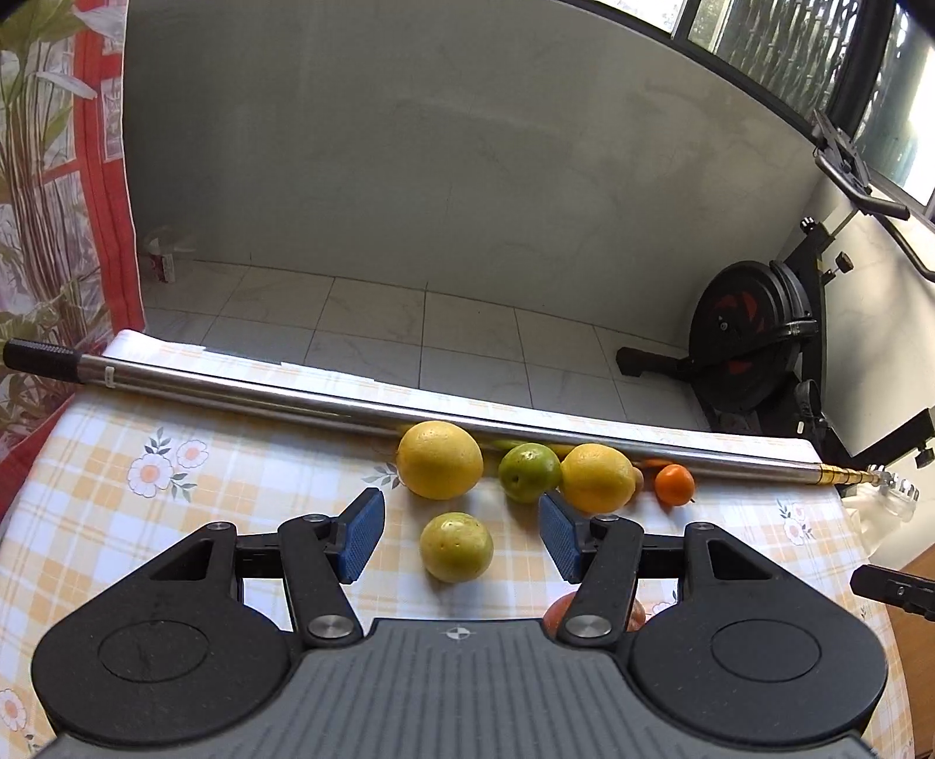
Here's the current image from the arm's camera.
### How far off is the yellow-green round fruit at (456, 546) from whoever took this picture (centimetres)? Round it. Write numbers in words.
twenty-six centimetres

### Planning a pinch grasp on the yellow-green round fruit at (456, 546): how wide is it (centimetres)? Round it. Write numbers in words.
five centimetres

